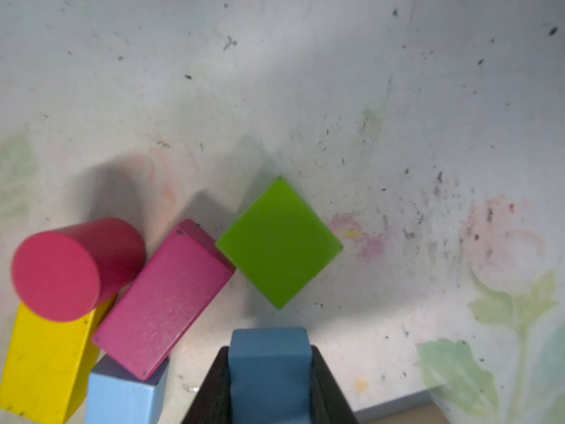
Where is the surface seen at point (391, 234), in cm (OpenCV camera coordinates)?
(4.7, 0.9, 10.9)

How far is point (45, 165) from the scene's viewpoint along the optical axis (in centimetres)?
9.6

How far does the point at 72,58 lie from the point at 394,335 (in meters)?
0.179

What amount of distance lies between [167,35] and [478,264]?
161 millimetres

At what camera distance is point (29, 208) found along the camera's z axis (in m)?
0.098

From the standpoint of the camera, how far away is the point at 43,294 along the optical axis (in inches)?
2.87

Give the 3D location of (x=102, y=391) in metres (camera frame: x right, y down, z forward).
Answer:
(-0.077, 0.071, 0.093)

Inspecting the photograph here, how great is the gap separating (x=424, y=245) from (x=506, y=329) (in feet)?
0.184

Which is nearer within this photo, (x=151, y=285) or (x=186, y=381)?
(x=151, y=285)

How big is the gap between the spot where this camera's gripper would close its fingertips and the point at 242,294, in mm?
26

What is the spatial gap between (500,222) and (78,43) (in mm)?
190

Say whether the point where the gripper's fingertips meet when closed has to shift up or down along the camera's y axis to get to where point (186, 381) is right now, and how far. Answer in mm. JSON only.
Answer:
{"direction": "down", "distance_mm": 24}

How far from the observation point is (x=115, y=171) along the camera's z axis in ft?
0.322

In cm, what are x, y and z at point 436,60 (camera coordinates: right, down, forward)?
(6.0, -5.6, 10.2)

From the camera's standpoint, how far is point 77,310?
0.244 feet

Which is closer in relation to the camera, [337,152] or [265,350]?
[265,350]

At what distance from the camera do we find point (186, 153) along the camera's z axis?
0.099m

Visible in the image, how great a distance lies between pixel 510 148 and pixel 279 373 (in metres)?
0.125

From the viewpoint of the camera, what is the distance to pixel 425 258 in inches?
4.38

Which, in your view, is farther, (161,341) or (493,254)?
(493,254)

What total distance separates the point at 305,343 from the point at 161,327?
5.7 centimetres

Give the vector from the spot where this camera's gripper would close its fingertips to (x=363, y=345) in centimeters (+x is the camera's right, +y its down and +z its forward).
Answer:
(4.5, 0.5, 2.1)

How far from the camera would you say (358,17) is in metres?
0.098

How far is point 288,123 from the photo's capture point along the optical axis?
3.97 inches

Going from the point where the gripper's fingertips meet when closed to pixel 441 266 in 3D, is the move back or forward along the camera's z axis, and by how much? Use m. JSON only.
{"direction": "forward", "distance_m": 0.019}
